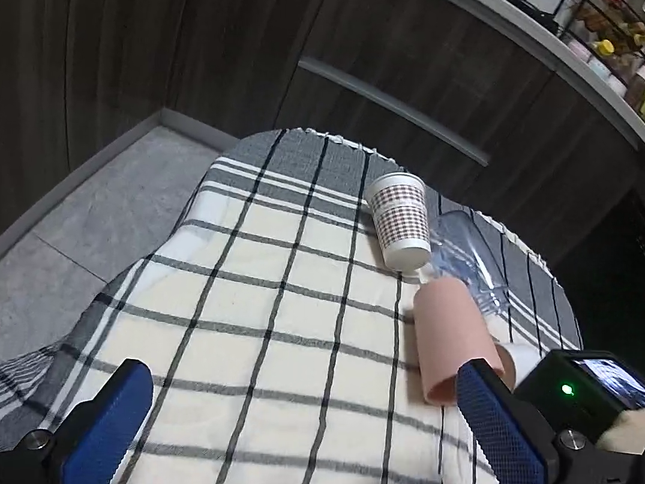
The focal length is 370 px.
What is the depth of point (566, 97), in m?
0.718
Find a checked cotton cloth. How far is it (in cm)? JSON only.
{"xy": [276, 480], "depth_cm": 22.4}
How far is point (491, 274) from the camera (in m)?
0.363
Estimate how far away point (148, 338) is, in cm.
25.8
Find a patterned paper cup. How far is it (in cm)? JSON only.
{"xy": [396, 195], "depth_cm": 39.5}
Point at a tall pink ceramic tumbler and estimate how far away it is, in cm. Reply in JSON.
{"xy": [453, 336], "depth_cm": 29.0}
